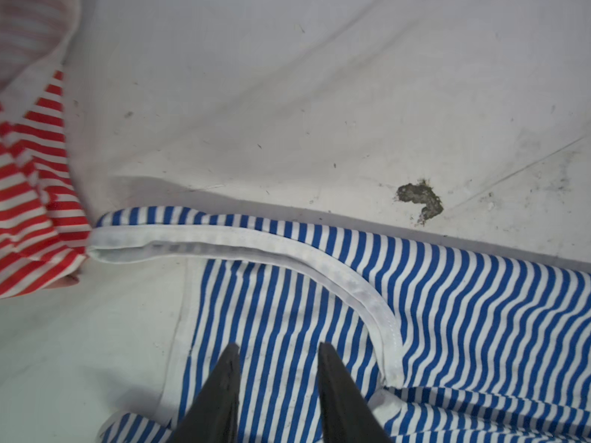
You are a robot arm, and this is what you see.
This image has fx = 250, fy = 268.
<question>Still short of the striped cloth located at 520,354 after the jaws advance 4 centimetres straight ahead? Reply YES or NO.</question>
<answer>YES.</answer>
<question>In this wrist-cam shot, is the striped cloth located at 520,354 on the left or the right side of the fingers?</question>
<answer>Right.</answer>
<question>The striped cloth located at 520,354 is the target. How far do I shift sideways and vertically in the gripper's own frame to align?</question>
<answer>Right by 17.0 centimetres; down by 7.4 centimetres.</answer>
